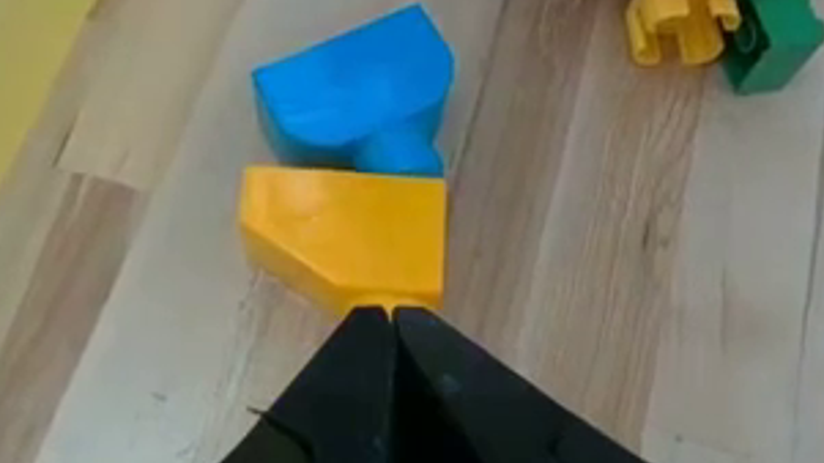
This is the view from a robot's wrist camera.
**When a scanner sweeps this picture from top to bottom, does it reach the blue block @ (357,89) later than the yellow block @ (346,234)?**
No

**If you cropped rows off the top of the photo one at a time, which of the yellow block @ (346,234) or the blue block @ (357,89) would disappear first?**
The blue block

